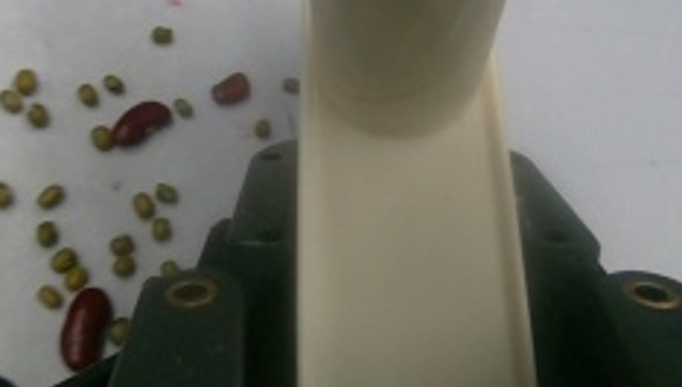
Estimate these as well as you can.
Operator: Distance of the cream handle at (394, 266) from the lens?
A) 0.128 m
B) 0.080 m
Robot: B
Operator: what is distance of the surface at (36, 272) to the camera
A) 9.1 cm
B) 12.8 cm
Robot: B
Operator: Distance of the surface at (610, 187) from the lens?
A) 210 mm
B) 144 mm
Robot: A
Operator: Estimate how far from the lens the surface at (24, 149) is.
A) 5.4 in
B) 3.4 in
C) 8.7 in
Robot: A
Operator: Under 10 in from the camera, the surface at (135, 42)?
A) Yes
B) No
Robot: A
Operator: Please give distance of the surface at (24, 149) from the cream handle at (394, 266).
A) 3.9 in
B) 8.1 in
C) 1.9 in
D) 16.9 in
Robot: A
